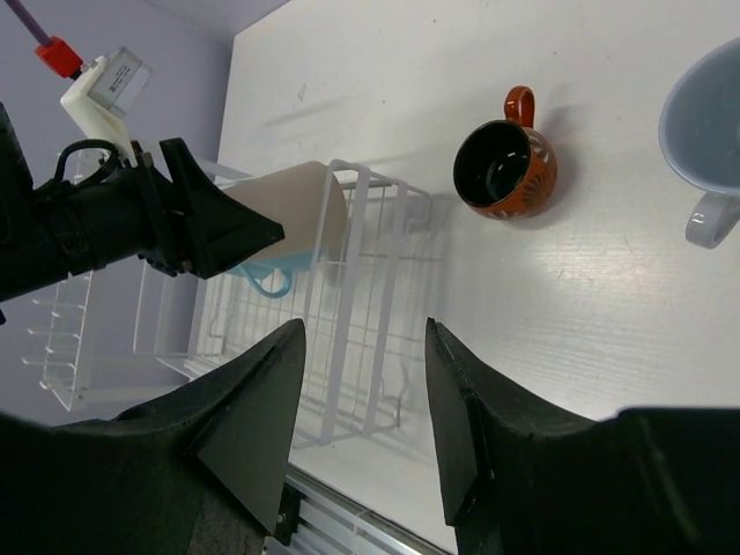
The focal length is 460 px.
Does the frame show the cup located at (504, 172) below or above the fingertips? above
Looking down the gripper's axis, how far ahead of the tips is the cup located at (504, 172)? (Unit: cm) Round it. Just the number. 26
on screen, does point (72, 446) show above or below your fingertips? below
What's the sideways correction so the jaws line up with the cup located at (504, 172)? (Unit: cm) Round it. 12 right
